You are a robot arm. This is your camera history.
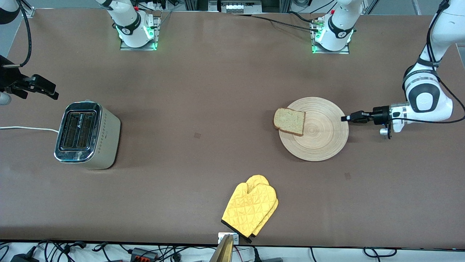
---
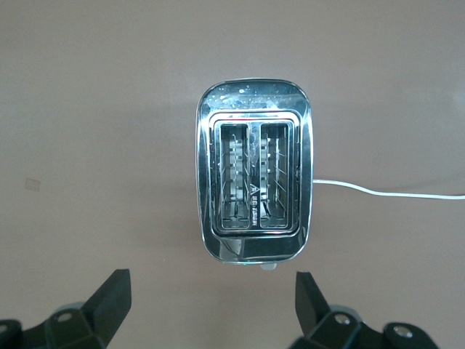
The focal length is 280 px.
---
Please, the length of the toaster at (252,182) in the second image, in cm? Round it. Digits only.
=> 25
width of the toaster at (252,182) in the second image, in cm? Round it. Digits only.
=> 16
